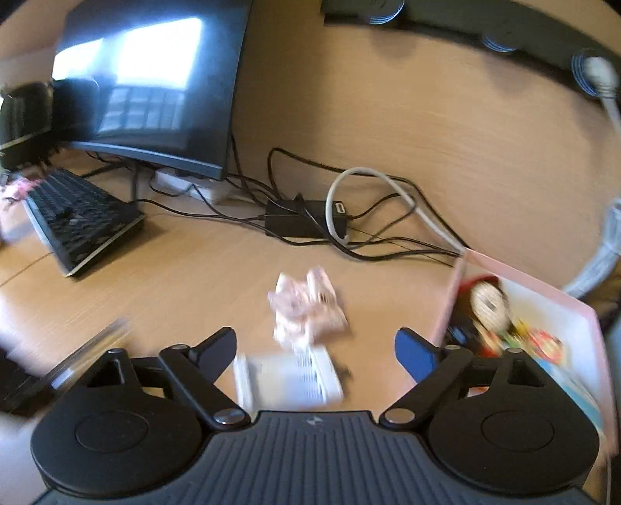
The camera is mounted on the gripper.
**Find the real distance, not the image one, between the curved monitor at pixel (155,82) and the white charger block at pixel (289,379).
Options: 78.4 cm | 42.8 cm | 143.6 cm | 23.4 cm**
42.8 cm

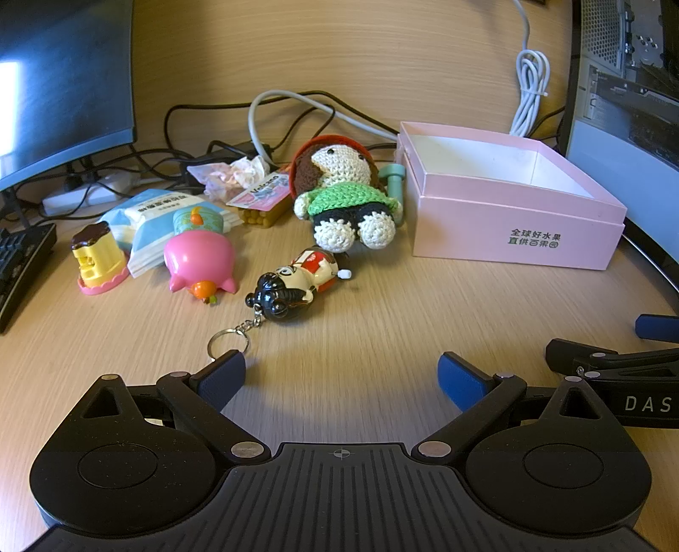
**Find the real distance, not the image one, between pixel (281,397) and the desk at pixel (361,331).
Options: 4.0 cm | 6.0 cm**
6.0 cm

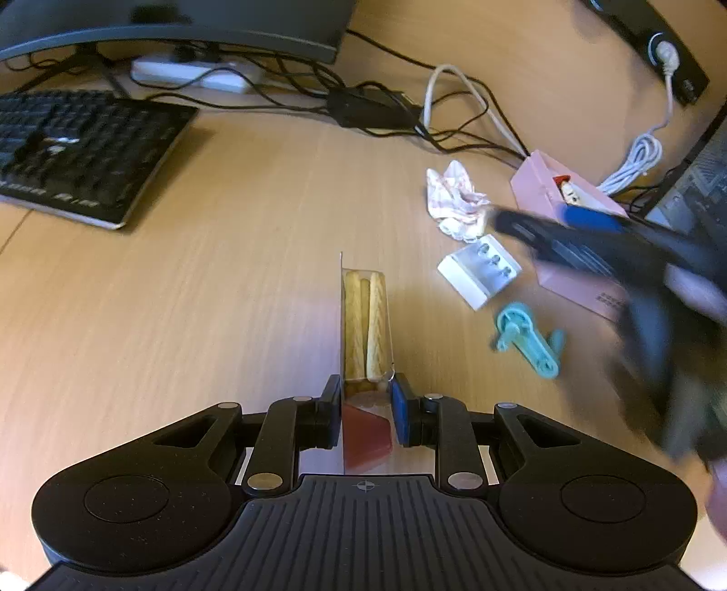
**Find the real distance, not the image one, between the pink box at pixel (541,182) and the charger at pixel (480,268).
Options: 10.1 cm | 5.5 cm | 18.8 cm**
18.8 cm

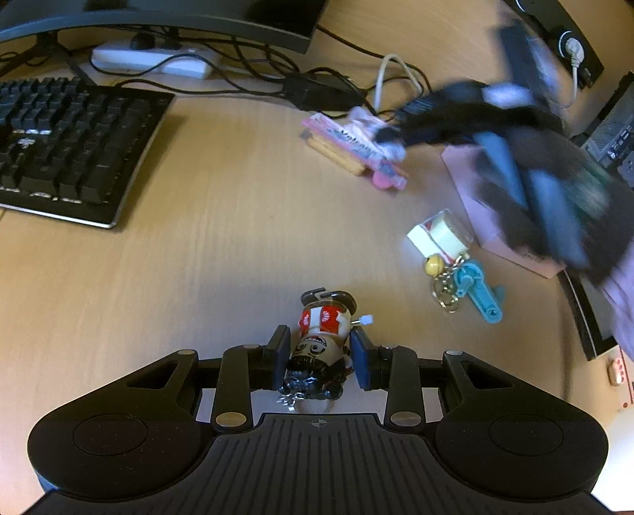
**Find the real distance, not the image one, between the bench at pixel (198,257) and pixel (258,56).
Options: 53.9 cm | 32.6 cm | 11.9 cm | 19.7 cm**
32.6 cm

